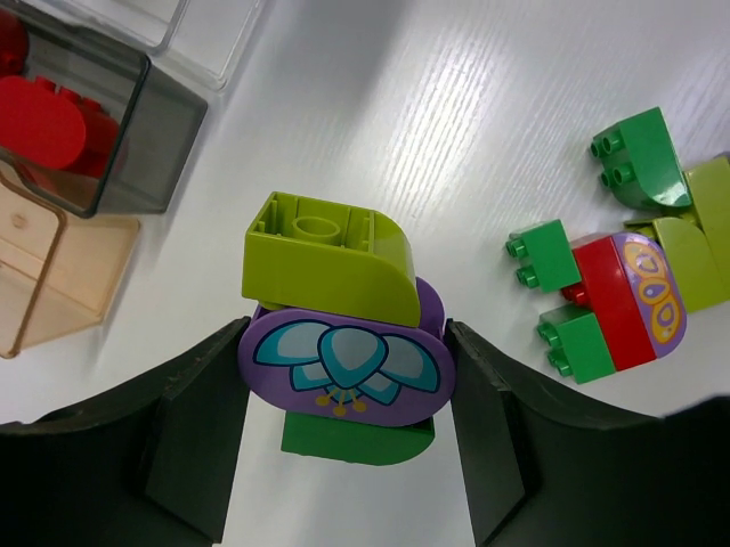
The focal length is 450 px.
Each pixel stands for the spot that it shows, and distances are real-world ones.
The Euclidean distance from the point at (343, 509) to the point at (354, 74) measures 25.4 centimetres.
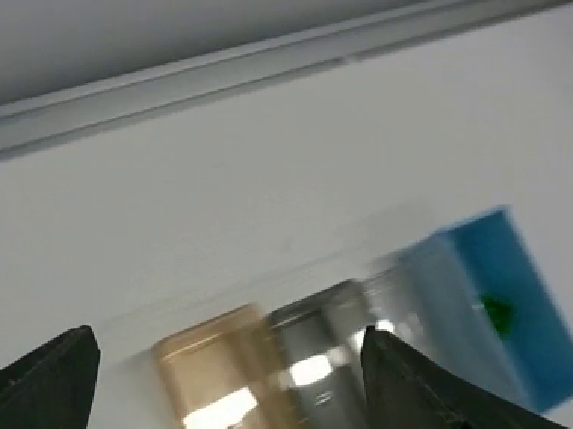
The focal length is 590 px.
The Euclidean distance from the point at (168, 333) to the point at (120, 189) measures 12.7 centimetres.
